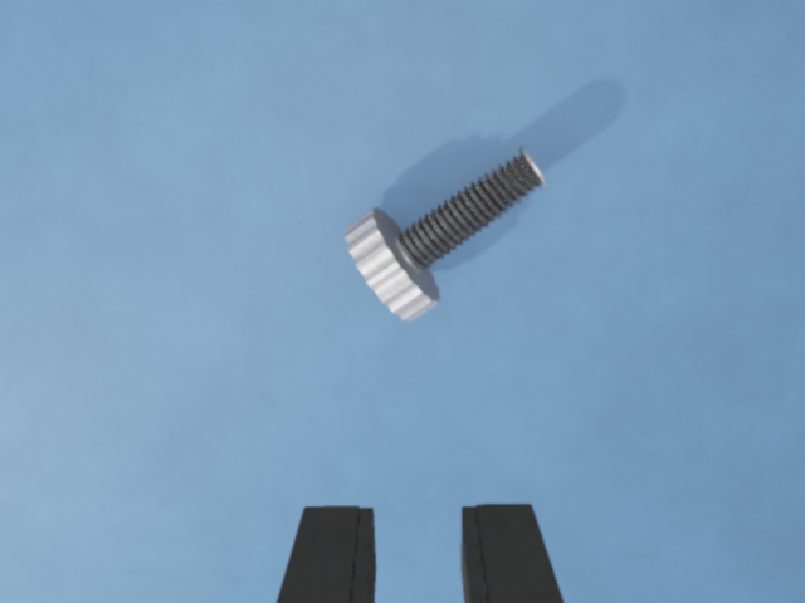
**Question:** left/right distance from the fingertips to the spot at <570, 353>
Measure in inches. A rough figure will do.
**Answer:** 3 inches right.

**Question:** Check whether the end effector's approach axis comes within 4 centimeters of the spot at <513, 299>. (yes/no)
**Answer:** No.

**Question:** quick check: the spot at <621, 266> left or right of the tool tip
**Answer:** The spot at <621, 266>? right.

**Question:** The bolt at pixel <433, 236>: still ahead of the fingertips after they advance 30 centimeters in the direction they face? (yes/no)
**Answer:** No.

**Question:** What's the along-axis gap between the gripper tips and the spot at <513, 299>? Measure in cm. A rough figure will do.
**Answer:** Close to 20 centimeters.

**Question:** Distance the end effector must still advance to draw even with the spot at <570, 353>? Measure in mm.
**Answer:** 204 millimeters.

